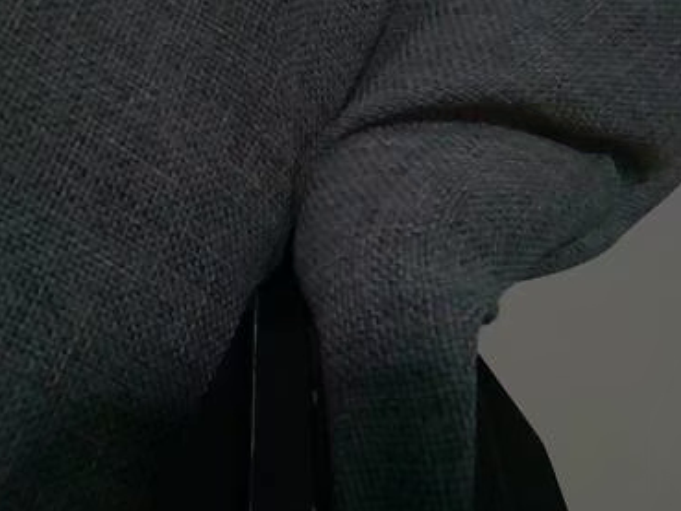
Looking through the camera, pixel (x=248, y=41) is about 87 millimeters away.
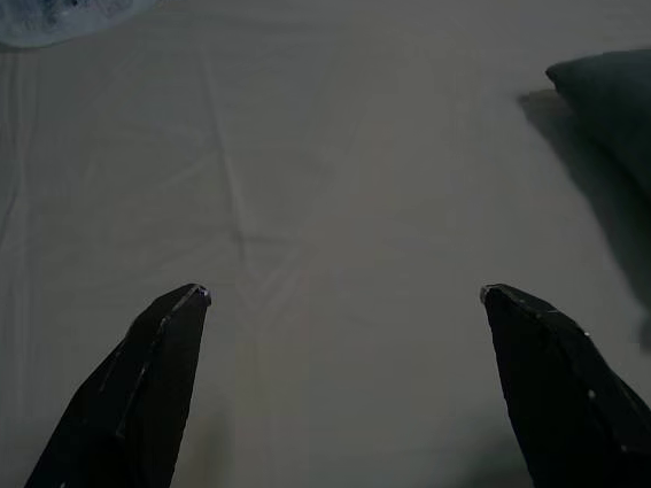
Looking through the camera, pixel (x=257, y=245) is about 430 millimeters away.
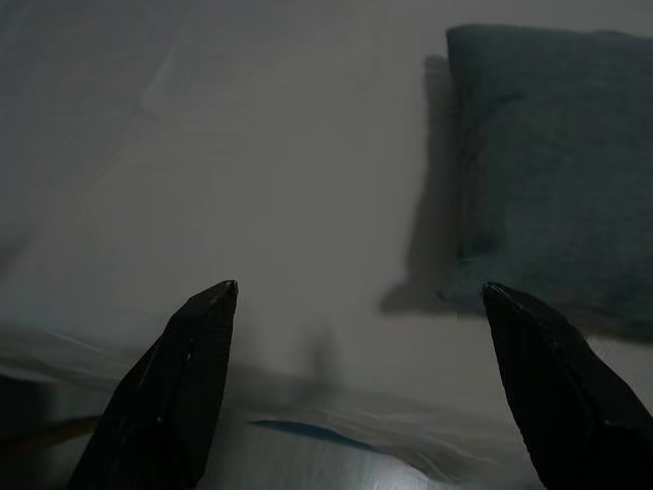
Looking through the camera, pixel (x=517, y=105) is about 246 millimeters away.
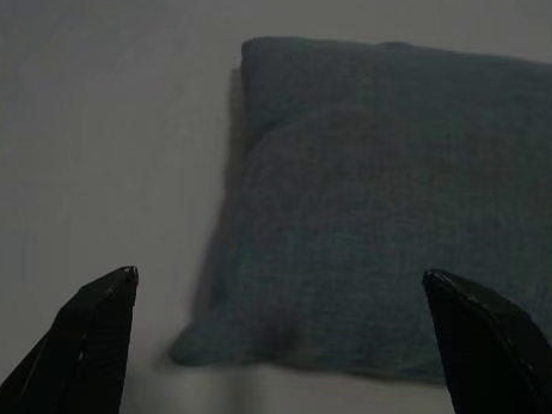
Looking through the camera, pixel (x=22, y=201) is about 368 millimeters away.
